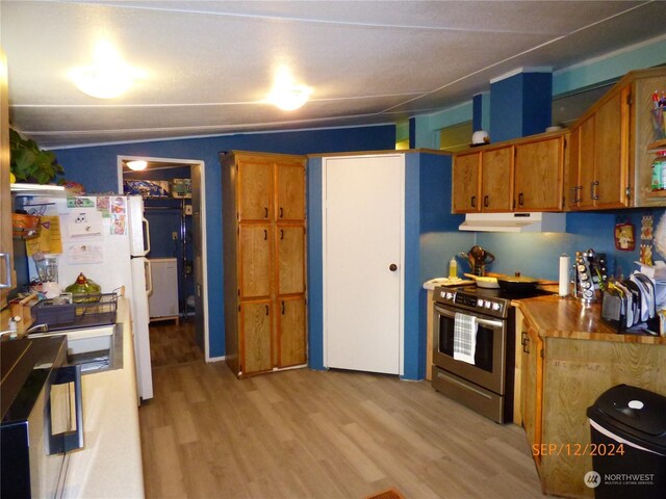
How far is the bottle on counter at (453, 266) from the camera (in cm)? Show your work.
Edge pixels: (454, 256), (452, 278)
Real size ≈ 20.8 cm
Apparent size = √((454 - 452)² + (278 - 256)²) = 22 px
Focal length ≈ 420 px
Distance from the camera = focal length × real size / apparent size = 420 × 20.8 / 22 = 397.1 cm
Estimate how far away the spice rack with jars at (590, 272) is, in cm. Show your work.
Edge pixels: (590, 248), (590, 303)
Real size ≈ 37.7 cm
Apparent size = 303 - 248 = 55 px
Distance from the camera = focal length × real size / apparent size = 420 × 37.7 / 55 = 287.9 cm
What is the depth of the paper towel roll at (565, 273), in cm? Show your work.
Edge pixels: (564, 254), (564, 297)
Real size ≈ 30.7 cm
Apparent size = 297 - 254 = 43 px
Distance from the camera = focal length × real size / apparent size = 420 × 30.7 / 43 = 299.9 cm
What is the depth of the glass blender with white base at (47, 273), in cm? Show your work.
Edge pixels: (45, 253), (49, 298)
Real size ≈ 32.9 cm
Apparent size = √((49 - 45)² + (298 - 253)²) = 45 px
Distance from the camera = focal length × real size / apparent size = 420 × 32.9 / 45 = 307.1 cm
